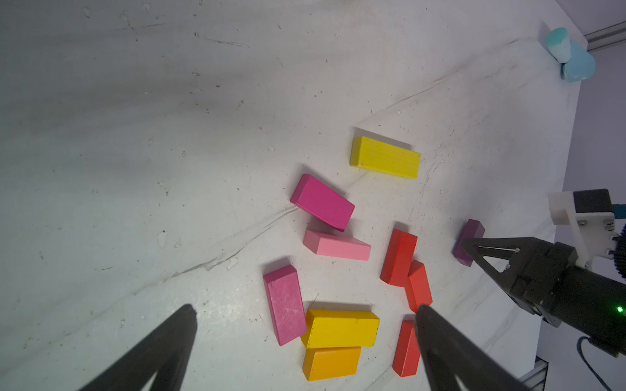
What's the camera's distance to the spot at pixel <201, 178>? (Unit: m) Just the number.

0.172

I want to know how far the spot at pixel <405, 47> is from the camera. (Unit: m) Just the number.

0.252

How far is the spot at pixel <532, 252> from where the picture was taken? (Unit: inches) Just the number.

9.6

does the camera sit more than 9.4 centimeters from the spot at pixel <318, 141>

yes

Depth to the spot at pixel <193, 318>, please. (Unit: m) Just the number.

0.093

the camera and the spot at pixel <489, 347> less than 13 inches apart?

no

